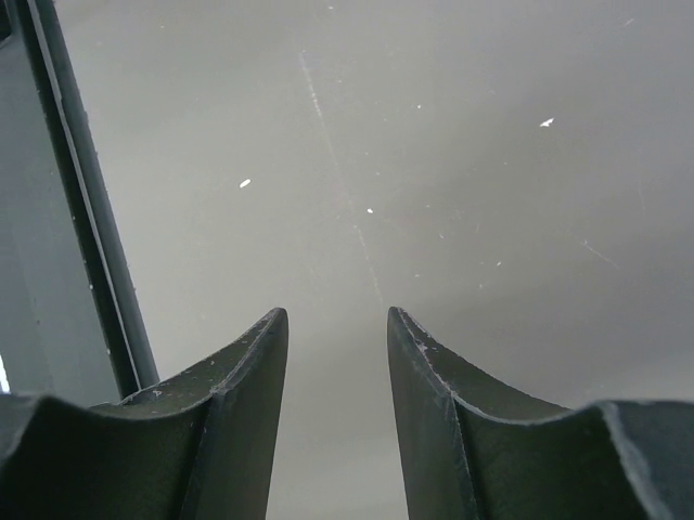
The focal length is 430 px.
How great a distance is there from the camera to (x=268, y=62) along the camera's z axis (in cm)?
27.7

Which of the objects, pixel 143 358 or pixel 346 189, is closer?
pixel 346 189

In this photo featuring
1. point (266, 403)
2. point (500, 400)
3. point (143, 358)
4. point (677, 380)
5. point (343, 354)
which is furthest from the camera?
point (143, 358)

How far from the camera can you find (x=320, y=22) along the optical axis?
264 mm

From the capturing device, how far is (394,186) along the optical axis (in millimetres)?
251

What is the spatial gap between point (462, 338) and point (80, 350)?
29.5 centimetres

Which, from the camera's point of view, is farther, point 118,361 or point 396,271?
point 118,361

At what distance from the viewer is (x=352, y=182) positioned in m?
0.259

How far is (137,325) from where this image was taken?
1.051 feet

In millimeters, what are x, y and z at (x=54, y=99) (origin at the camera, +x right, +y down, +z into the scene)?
(-243, -137, 350)

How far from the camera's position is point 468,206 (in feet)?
0.777

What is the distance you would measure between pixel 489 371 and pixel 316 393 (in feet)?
0.353

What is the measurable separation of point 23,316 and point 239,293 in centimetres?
21.3

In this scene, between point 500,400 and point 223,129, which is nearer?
point 500,400

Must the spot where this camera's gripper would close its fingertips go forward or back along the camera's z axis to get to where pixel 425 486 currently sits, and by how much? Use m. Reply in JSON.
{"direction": "back", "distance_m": 0.064}

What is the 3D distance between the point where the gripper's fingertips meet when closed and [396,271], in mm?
109

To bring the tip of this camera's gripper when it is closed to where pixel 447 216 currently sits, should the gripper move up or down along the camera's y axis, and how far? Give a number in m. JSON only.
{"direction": "up", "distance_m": 0.047}

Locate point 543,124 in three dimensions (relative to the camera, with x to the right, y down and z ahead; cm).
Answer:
(10.4, -7.4, 22.3)

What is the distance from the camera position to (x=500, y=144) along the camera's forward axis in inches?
9.07

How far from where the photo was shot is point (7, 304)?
1.186ft

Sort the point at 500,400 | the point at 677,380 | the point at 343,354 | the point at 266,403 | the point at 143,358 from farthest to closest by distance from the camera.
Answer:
the point at 143,358 → the point at 343,354 → the point at 677,380 → the point at 266,403 → the point at 500,400

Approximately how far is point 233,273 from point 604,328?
223mm

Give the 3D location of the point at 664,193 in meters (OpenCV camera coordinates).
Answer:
(0.155, -0.034, 0.205)

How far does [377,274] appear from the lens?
0.255 m

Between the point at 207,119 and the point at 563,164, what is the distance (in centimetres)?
22.8

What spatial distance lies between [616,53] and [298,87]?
0.580 feet

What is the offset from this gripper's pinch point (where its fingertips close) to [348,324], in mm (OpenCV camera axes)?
(5, 17, 113)
